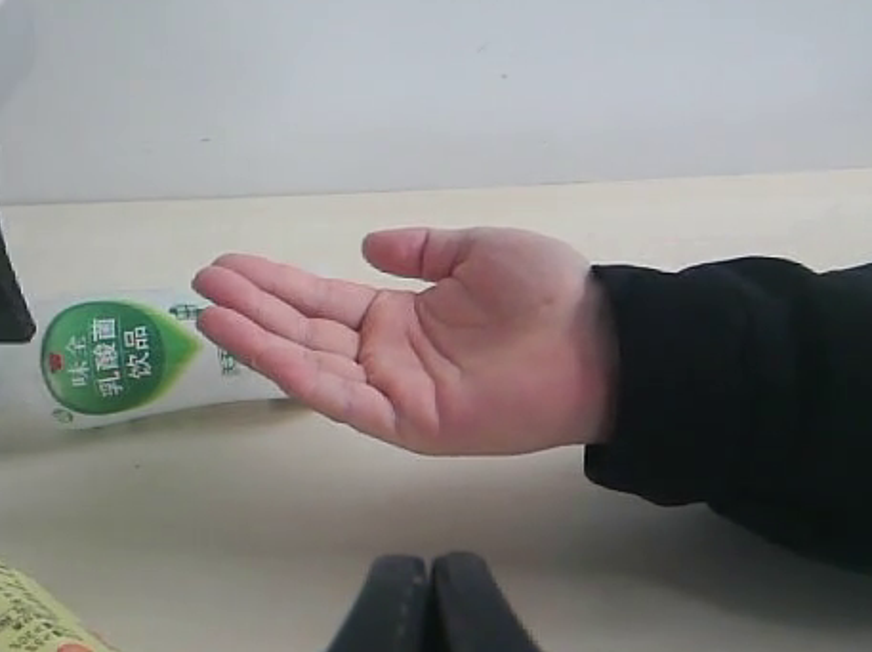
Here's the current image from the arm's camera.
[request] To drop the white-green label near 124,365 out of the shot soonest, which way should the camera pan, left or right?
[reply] right
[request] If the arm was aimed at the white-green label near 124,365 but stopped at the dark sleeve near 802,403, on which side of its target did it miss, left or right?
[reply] right
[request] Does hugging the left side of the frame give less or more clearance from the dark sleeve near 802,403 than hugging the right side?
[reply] more
